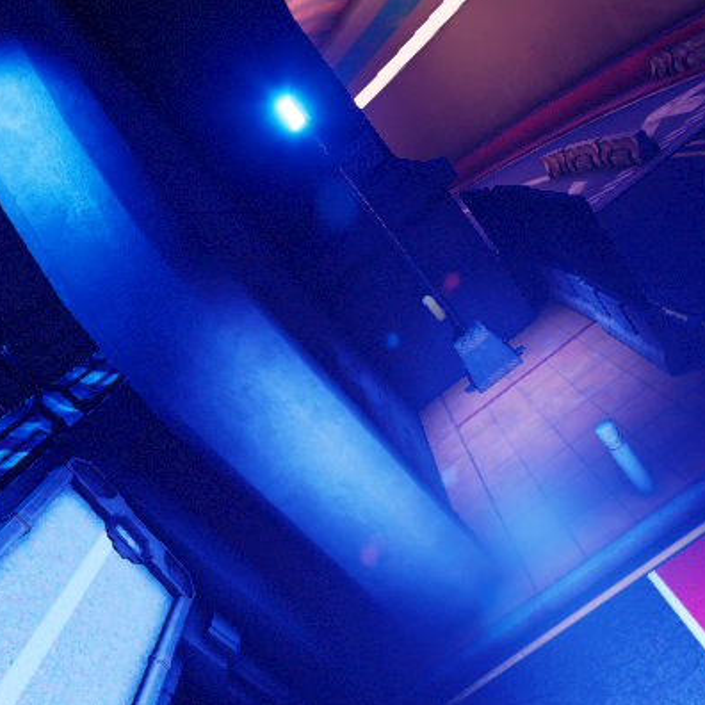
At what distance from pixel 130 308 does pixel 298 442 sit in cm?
207

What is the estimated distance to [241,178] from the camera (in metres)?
11.9

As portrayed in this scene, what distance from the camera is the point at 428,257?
11.9 meters

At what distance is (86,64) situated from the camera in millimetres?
7277

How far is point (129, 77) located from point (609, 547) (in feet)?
36.5

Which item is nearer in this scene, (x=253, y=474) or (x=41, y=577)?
(x=41, y=577)

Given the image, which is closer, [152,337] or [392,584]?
[152,337]

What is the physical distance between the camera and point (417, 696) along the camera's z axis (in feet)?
20.7

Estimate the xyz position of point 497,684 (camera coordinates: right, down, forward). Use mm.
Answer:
(1588, 3633, 5801)

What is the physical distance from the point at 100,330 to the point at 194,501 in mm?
2275

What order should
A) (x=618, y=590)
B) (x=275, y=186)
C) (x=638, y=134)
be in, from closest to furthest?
(x=618, y=590), (x=275, y=186), (x=638, y=134)

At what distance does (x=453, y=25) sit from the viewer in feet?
105

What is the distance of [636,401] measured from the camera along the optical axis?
7615mm

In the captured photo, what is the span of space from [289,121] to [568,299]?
612 centimetres

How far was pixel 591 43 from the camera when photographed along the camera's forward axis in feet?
85.7

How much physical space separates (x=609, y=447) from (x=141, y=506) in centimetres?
490

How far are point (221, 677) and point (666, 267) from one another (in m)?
10.0

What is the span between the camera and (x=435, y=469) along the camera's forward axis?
389 inches

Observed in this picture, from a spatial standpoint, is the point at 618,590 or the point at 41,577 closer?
the point at 41,577

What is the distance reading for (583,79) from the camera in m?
27.8

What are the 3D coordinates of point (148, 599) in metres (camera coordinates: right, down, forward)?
(-1.63, 2.01, 4.68)

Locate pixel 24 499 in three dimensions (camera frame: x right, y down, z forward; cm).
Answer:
(-248, 115, 460)

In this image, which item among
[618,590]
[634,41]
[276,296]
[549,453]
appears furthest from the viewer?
[634,41]
